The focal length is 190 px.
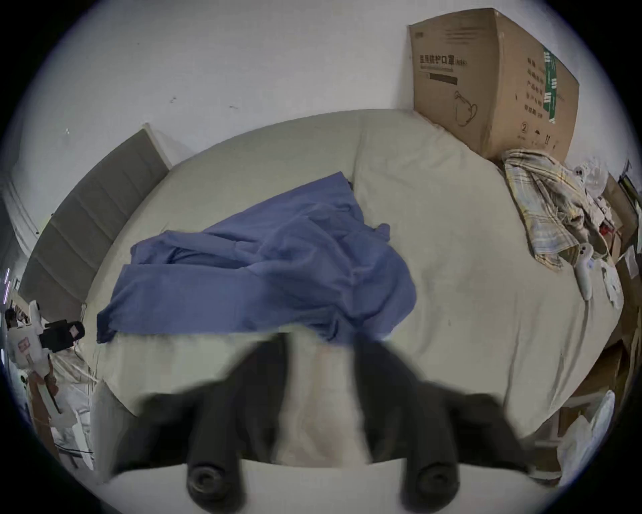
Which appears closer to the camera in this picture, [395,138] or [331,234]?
[331,234]

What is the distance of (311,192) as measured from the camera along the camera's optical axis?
1.060ft

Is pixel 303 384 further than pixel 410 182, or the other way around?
pixel 410 182

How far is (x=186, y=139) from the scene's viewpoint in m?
0.799

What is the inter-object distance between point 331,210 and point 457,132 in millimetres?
626

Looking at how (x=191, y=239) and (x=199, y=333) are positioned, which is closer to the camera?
(x=199, y=333)

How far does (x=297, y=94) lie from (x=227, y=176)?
24.41 inches

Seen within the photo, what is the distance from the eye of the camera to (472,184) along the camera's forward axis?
296 mm

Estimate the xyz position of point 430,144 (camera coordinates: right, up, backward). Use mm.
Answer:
(310, 319, -418)

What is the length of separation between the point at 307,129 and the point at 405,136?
1.178ft

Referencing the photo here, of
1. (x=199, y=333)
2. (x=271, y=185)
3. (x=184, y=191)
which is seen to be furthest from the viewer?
(x=184, y=191)

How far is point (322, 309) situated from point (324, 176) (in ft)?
0.954

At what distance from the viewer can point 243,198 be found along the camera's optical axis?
37.8cm

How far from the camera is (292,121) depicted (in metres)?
0.752

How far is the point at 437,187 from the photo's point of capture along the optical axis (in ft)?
0.987

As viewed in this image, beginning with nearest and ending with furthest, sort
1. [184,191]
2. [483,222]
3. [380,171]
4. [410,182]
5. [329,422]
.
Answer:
1. [329,422]
2. [483,222]
3. [410,182]
4. [380,171]
5. [184,191]

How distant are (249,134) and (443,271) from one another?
0.972m

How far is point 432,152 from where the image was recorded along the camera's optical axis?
1.273ft

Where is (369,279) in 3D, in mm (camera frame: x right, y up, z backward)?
(51, -24, -194)

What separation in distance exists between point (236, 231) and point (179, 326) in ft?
0.548

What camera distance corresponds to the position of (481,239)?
221mm

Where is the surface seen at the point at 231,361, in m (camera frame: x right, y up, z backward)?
(-0.104, -0.121, -0.183)

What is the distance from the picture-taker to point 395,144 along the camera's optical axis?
0.429m
